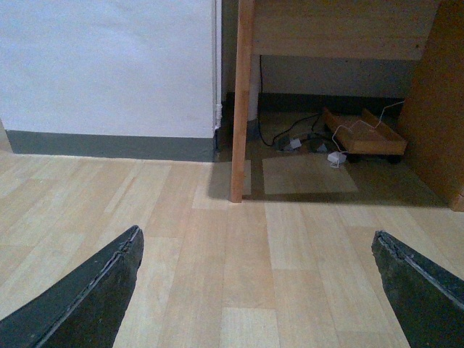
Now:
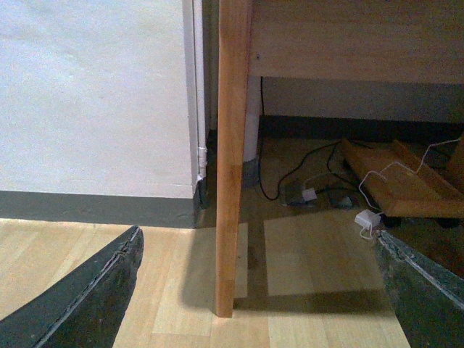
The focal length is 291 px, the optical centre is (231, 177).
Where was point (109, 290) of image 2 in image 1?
on the gripper
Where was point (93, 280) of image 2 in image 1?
on the gripper
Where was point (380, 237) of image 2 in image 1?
on the gripper
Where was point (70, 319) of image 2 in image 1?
on the gripper
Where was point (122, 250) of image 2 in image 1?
on the gripper
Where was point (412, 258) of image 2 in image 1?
on the gripper
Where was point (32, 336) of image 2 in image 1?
on the gripper
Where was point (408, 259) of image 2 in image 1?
on the gripper
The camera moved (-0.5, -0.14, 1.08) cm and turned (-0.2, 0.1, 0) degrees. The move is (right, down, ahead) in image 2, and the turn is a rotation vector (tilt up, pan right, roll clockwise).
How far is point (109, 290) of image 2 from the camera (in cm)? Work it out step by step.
Same point in image 1: it moves with the camera, so can't triangulate
Depth ≈ 7.8 cm
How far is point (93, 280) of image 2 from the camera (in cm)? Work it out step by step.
Same point in image 1: it moves with the camera, so can't triangulate
Depth ≈ 7.2 cm
